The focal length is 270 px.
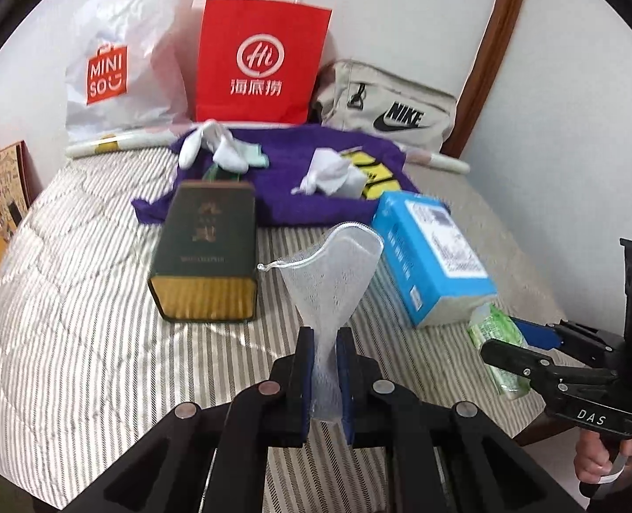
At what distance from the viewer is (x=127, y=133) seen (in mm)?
345

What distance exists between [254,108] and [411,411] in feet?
1.757

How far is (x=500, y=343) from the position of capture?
0.143 metres

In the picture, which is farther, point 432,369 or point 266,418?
point 432,369

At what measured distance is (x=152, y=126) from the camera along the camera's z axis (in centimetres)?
36.8

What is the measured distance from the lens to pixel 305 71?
426 millimetres

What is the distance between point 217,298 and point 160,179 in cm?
25.4

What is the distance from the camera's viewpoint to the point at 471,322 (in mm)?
167

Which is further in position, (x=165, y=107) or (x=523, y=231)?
(x=523, y=231)

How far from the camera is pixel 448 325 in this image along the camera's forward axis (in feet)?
0.856

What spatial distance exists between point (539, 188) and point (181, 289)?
74.3 centimetres

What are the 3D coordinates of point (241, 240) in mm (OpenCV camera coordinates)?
(-55, -12, 195)

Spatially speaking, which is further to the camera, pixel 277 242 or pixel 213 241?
pixel 277 242

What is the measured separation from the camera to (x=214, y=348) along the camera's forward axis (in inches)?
7.70

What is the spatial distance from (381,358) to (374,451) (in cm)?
8.4

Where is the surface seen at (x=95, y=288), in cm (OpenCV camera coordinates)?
(-21.8, 2.9, 19.8)

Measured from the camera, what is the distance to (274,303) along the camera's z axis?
0.779 feet

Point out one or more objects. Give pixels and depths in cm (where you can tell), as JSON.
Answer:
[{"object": "purple towel", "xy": [283, 198], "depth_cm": 28.9}, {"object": "striped bed", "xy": [107, 335], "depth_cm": 17.3}, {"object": "white mesh drawstring pouch", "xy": [335, 269]}, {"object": "red bag", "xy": [257, 58], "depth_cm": 38.2}, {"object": "dark green box", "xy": [205, 247], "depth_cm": 18.1}]
